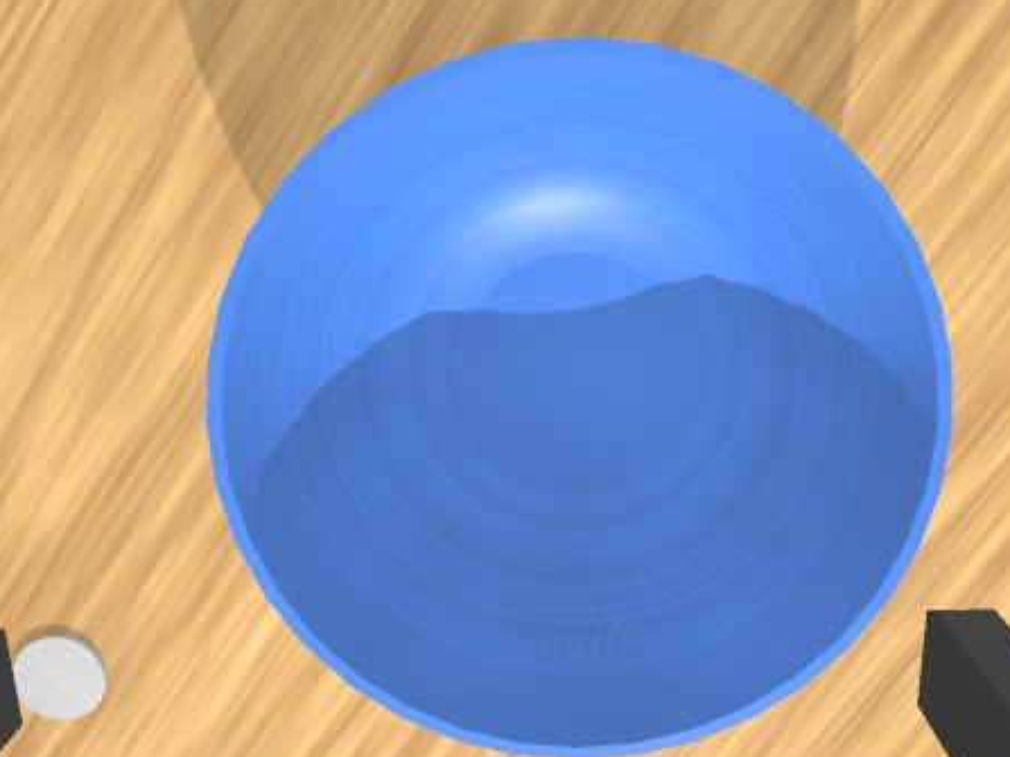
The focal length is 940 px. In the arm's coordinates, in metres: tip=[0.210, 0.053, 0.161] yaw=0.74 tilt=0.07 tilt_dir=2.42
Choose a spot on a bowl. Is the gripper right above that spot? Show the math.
Bowl: at (579, 398)
Spot straight below the gripper: (519, 386)
Gap right in the image ≈ 0.015 m
Gap up in the image ≈ -0.003 m
Image right, in the arm's axes = (cos(yaw), sin(yaw)) = (cos(0.74), sin(0.74)) = (0.738, 0.674)
Image up, in the arm's axes = (-sin(yaw), cos(yaw)) = (-0.674, 0.738)
Move = gap right · image right + gap up · image up = 0.015 · (0.738, 0.674) + (-0.003) · (-0.674, 0.738) = (0.013, 0.008) m
Target = tip + move = (0.210, 0.053) + (0.013, 0.008) = (0.223, 0.061) m
Length of the move = √(0.013² + 0.008²) = 0.015 m
Lined up (within 0.02 m)? 0.015 < 0.02, so yes
